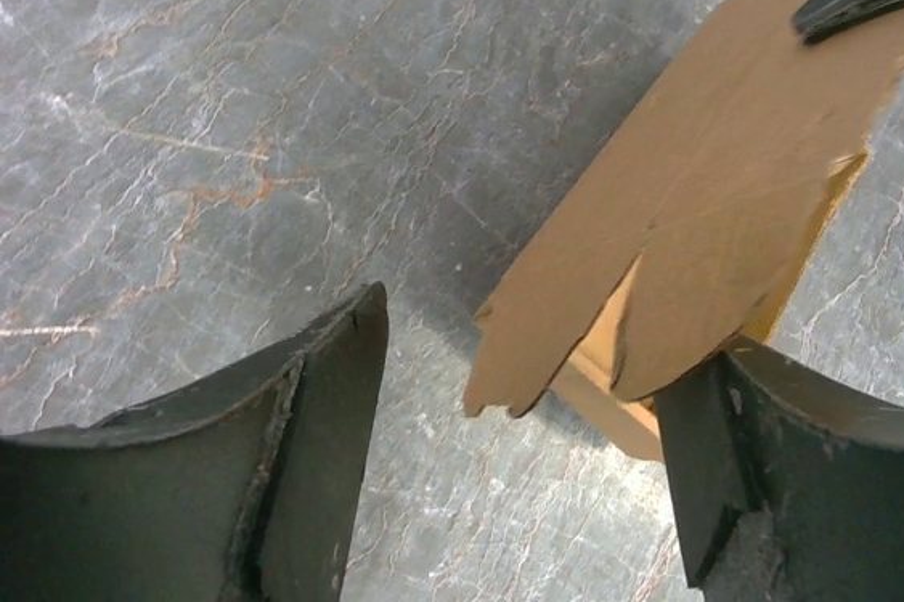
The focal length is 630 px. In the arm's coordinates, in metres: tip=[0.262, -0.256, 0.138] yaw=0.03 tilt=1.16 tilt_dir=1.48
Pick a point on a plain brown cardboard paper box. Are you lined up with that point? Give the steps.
Plain brown cardboard paper box: pixel (676, 248)
Spot straight below the gripper: (435, 343)
Error right in the picture ≈ 0.022 m
Error up in the picture ≈ 0.006 m
Picture right, in the arm's axes = (cos(yaw), sin(yaw)) = (cos(0.03), sin(0.03)) = (1.000, 0.030)
Picture up, in the arm's axes = (-sin(yaw), cos(yaw)) = (-0.030, 1.000)
Move = error right × picture right + error up × picture up = 0.022 × (1.000, 0.030) + 0.006 × (-0.030, 1.000) = (0.022, 0.007) m
Goal = tip + move = (0.262, -0.256) + (0.022, 0.007) = (0.284, -0.249) m
Length of the move = √(0.022² + 0.007²) = 0.023 m
Lined up (within 0.02 m)? 0.023 ≥ 0.02, so no
